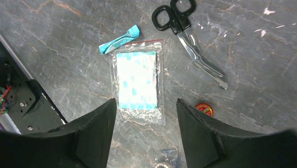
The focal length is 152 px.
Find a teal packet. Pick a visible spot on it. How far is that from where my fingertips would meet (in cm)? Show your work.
Where the fingertips would meet: at (146, 101), depth ≈ 15.0 cm
Teal packet: at (119, 41), depth ≈ 23.2 cm
Ahead = object depth − fingertip depth = 23.2 − 15.0 = 8.2 cm
Right of the fingertips ≈ -4.2 cm
Down from the fingertips ≈ -8.3 cm
Straight-line distance = √(ahead² + right² + down²) = √(8.2² + (-4.2)² + (-8.3)²) = 12.4 cm
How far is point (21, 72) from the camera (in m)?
0.316
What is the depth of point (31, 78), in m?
0.315
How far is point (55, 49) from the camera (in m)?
0.288
